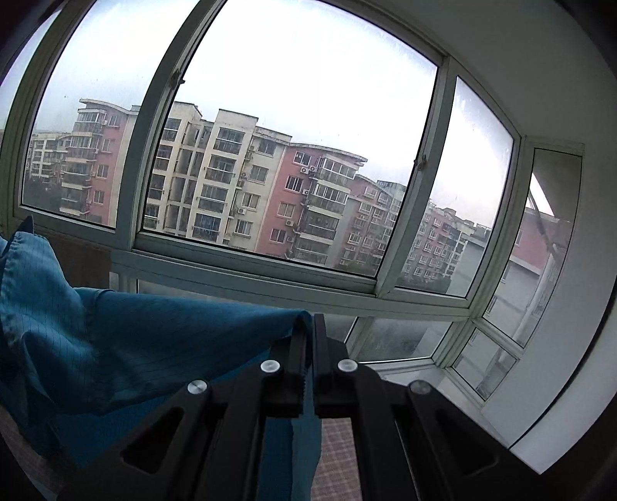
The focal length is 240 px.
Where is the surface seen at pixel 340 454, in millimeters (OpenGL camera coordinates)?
(96, -618, -552)

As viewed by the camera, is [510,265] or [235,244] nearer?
[235,244]

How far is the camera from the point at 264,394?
0.069m

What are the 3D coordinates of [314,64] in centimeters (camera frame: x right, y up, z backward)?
(1.7, 68.4, -63.1)

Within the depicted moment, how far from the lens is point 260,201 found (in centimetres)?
73.8

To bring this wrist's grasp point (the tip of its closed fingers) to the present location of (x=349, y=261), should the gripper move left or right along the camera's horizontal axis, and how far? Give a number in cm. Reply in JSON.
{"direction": "right", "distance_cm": 15.0}

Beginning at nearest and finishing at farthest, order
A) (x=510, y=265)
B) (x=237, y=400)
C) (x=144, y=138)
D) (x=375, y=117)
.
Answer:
(x=237, y=400) → (x=144, y=138) → (x=375, y=117) → (x=510, y=265)

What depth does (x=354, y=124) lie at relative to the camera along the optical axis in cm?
74.2

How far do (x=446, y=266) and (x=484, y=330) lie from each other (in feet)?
1.760

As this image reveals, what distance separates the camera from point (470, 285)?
117.2 centimetres

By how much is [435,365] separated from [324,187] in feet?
4.213

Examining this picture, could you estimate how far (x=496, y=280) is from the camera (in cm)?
109.3

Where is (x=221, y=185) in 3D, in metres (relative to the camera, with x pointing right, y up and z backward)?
(-0.278, 0.226, -0.686)

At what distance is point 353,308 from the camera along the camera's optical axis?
87.9 centimetres

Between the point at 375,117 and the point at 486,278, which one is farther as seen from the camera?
the point at 486,278

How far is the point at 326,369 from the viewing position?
79 millimetres

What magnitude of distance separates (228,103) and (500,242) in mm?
1536

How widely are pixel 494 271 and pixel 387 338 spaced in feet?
2.600

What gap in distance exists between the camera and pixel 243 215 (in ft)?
2.411

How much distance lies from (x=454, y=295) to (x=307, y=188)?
39.99 inches

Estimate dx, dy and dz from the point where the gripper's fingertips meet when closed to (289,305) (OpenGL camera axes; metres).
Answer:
(-0.071, -0.122, -0.655)

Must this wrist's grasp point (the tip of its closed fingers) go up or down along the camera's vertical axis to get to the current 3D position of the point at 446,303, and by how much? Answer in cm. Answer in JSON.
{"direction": "down", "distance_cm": 20.3}

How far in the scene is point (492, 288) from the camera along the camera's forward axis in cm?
111.1

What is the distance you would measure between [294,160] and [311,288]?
0.429 metres

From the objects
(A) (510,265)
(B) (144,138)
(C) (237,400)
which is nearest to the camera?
(C) (237,400)

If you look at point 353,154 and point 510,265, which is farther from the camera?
point 510,265

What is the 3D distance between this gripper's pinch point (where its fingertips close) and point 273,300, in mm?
650
